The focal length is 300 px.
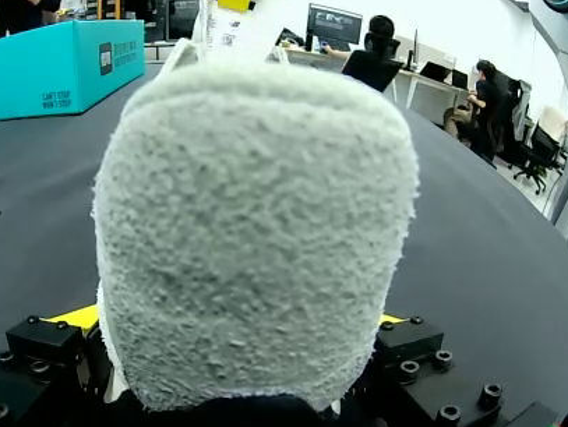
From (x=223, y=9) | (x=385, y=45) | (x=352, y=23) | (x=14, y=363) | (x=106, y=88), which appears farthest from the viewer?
(x=352, y=23)

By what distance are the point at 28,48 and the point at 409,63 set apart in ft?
11.375

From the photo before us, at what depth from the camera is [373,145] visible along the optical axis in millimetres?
48

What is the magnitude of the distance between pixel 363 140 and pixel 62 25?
428 mm

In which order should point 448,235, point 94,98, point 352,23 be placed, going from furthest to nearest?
point 352,23 > point 94,98 > point 448,235

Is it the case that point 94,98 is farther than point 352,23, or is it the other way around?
point 352,23

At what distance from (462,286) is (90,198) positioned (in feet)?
0.912

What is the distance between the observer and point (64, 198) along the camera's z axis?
0.177 m

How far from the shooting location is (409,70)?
9.243ft

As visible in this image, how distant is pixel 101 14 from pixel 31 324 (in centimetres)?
284.5

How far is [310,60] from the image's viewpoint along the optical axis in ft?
7.935

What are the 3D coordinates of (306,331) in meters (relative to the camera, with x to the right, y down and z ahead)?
(0.005, 0.023, 0.054)

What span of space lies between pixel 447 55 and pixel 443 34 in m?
0.272

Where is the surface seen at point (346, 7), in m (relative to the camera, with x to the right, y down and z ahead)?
(0.783, -2.141, 2.546)

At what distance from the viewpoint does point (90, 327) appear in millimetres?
70

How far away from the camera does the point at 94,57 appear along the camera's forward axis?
0.335m

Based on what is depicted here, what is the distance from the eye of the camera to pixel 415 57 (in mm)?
2807

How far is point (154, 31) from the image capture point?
2.023 m

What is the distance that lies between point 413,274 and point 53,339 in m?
0.192

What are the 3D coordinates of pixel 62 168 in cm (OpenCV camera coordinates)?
(-20.0, -4.0, 21.1)

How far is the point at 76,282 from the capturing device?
125mm

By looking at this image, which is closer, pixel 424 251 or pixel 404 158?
pixel 404 158

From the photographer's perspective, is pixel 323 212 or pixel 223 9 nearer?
pixel 323 212
